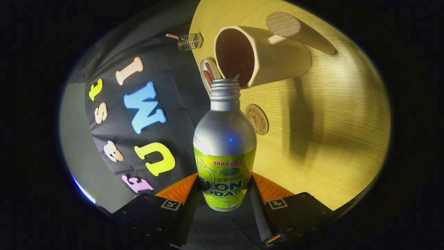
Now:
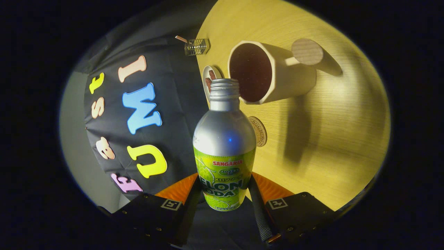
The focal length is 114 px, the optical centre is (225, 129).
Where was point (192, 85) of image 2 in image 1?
[191, 79]
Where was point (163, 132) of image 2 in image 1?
[168, 128]
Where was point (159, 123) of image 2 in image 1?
[162, 120]
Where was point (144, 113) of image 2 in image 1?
[147, 112]
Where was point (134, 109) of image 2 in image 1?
[137, 109]
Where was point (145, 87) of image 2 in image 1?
[144, 87]
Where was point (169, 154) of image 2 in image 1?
[176, 149]
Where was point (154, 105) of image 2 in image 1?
[156, 102]
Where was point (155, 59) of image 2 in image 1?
[151, 58]
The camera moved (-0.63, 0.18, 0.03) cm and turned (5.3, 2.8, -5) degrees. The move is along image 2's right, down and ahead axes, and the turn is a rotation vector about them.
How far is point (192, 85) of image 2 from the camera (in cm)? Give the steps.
Same point in image 1: (191, 79)
Lens distortion: too large to triangulate
Depth ≈ 70.3 cm
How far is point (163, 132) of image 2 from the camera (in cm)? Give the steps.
Same point in image 1: (168, 128)
Lens distortion: too large to triangulate
Depth ≈ 68.8 cm
